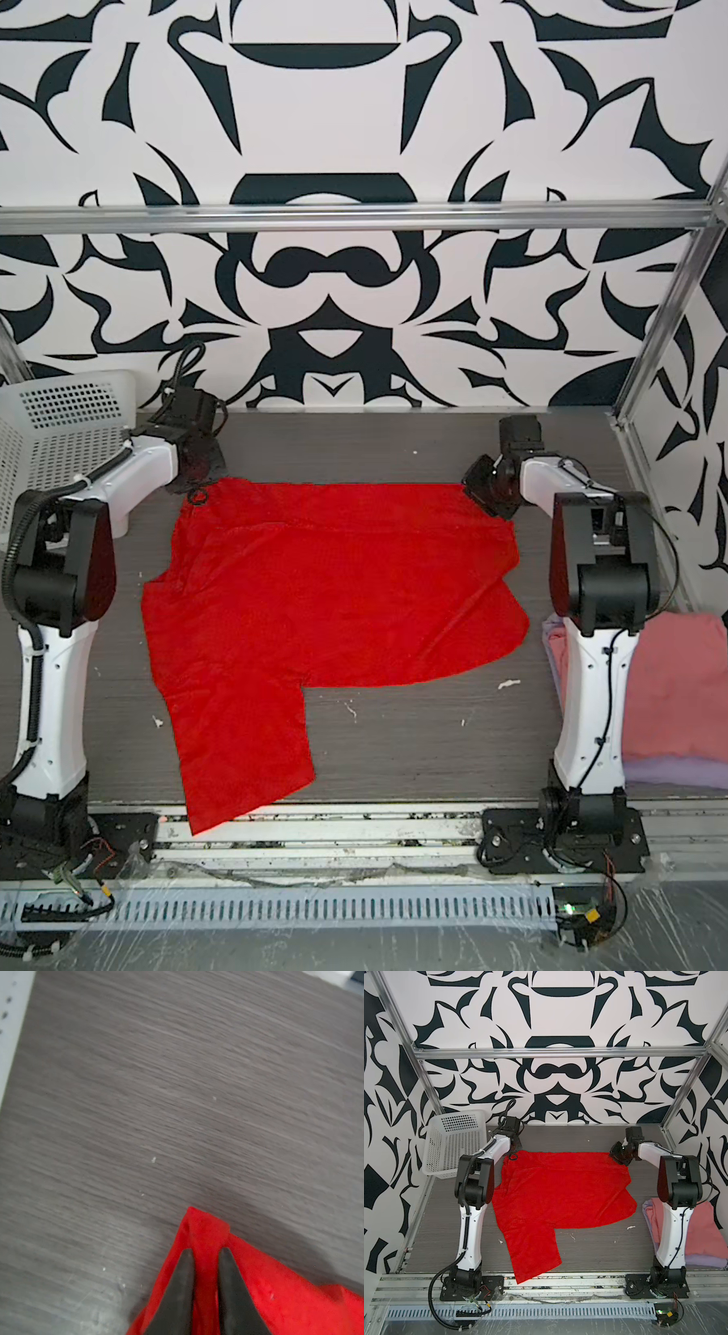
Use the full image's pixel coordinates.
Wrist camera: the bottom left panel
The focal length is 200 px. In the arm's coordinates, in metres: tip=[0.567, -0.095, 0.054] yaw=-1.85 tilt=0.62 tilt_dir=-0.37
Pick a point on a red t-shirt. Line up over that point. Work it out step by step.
Red t-shirt: pixel (268, 1295)
Going straight down, the gripper lands at: (202, 1263)
Offset right in the picture ≈ 0.039 m
Offset up in the picture ≈ -0.025 m
Picture right, in the arm's axes = (cos(yaw), sin(yaw)) = (cos(-1.85), sin(-1.85)) = (-0.276, -0.961)
Picture up, in the arm's axes = (-sin(yaw), cos(yaw)) = (0.961, -0.276)
Move = offset right × picture right + offset up × picture up = 0.039 × (-0.276, -0.961) + (-0.025) × (0.961, -0.276) = (-0.035, -0.031) m
Goal = tip + move = (0.567, -0.095) + (-0.035, -0.031) = (0.532, -0.126) m
Length of the move = √((-0.035)² + (-0.031)²) = 0.047 m
Lined up before moving (within 0.02 m)? 0.047 ≥ 0.02, so no
